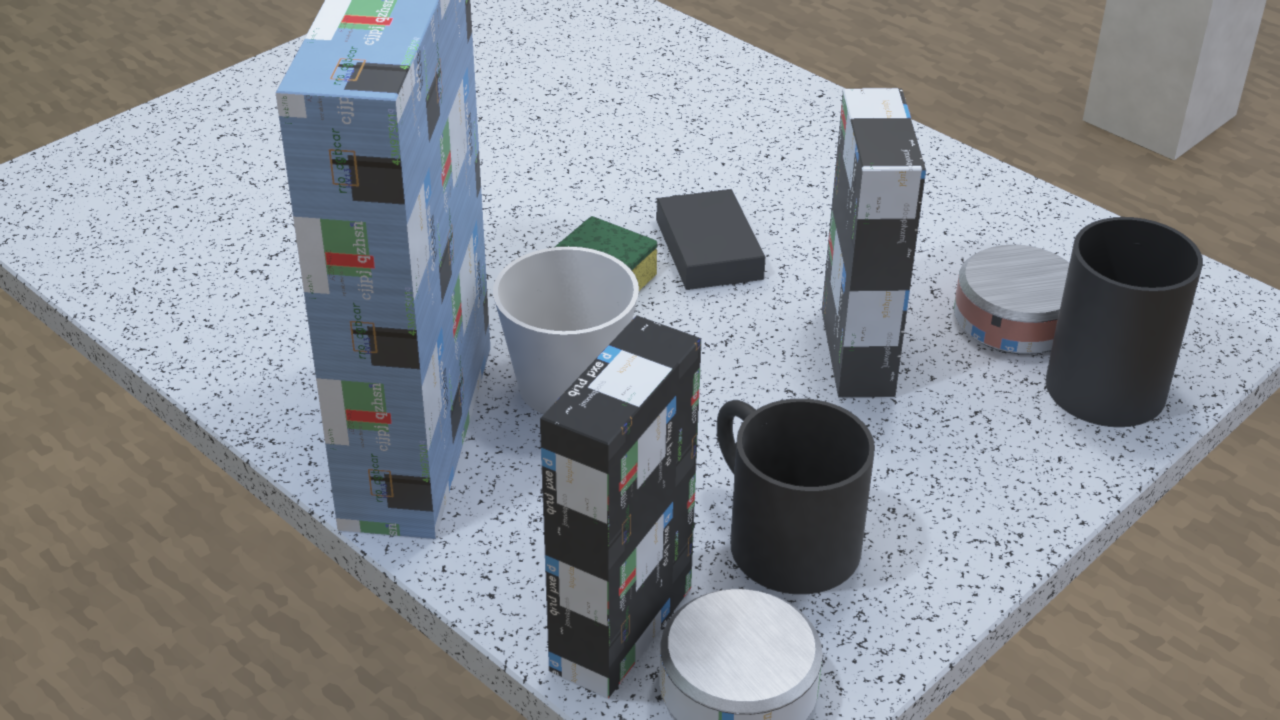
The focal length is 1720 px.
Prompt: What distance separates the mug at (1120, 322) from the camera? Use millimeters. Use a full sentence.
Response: The mug at (1120, 322) sits 1040 mm from the camera.

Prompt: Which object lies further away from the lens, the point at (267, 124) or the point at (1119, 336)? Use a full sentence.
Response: When the point at (267, 124) and the point at (1119, 336) are compared by camera distance, the farther is the point at (267, 124).

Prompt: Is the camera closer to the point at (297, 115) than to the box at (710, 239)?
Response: yep

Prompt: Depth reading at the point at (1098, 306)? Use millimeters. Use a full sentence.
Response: Seen from the camera, the point at (1098, 306) lies at a depth of 1043 mm.

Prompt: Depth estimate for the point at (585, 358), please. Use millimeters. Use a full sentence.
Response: The point at (585, 358) sits 1052 mm from the camera.

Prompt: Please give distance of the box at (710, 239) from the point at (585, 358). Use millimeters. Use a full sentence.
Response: The estimated distance from the point at (585, 358) to the box at (710, 239) is 196 mm.

